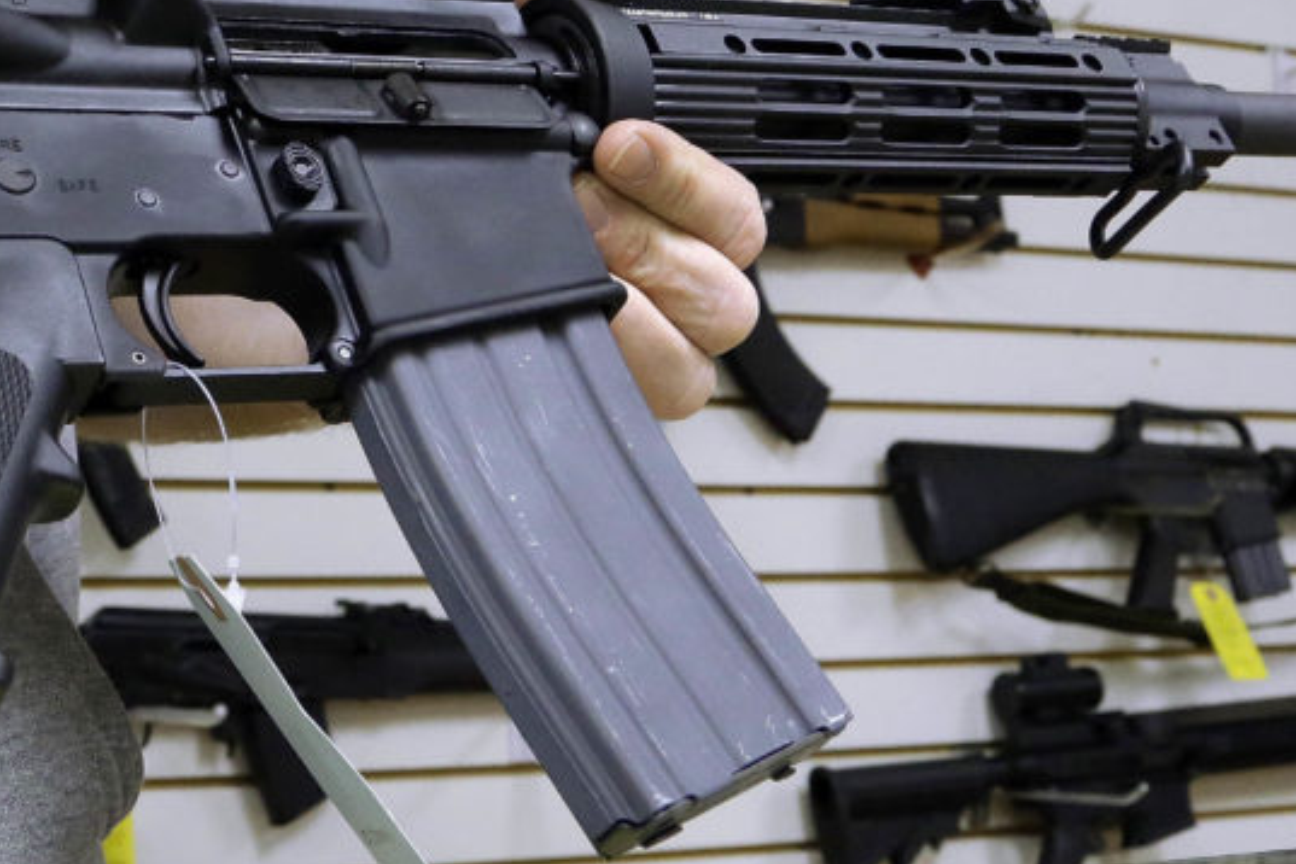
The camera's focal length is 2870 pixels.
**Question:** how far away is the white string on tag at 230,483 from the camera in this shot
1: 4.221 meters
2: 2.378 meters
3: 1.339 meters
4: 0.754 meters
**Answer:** 4: 0.754 meters

